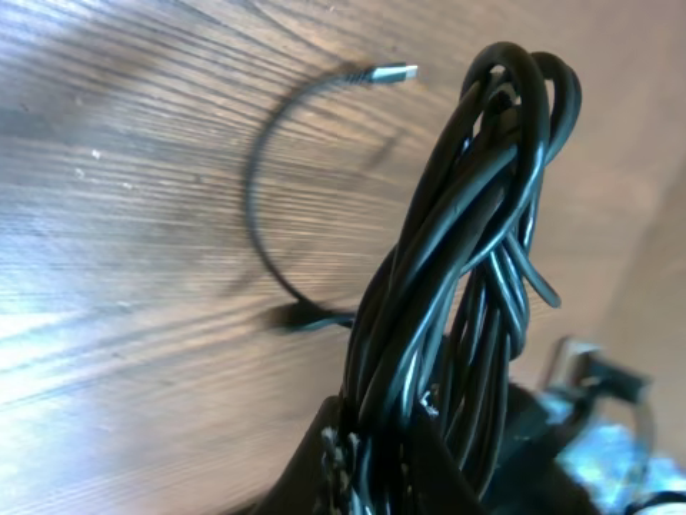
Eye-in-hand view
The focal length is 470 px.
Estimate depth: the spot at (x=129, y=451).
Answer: about 299mm
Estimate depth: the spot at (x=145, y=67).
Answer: about 209mm
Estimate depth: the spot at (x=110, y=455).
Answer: about 291mm
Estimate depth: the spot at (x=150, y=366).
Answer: about 280mm
